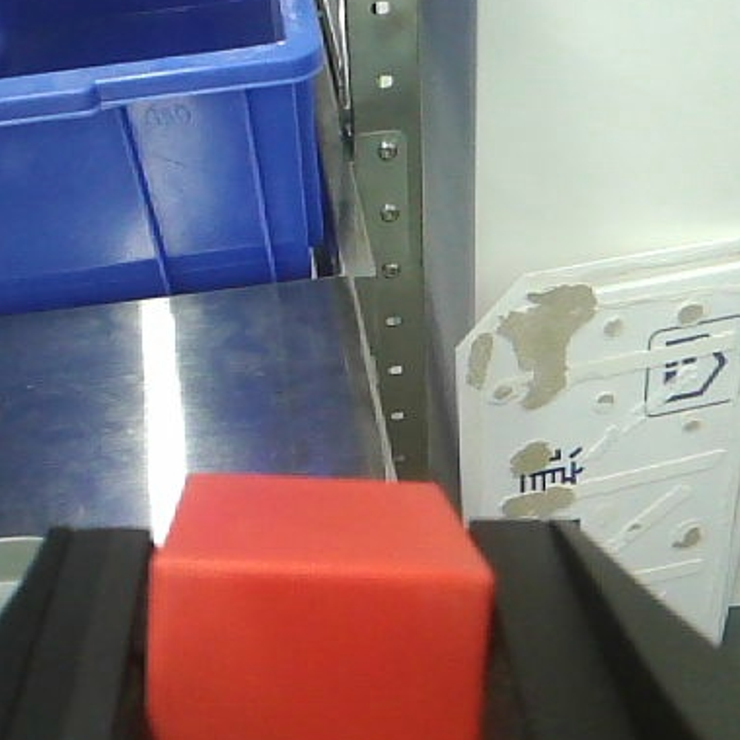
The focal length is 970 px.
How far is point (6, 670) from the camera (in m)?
0.088
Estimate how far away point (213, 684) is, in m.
0.089
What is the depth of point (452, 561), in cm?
9.1
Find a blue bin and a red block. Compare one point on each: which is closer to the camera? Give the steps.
Blue bin: at (14, 110), depth ≈ 48.0 cm
Red block: at (312, 643), depth ≈ 8.8 cm
Depths: 8.8 < 48.0
Answer: red block
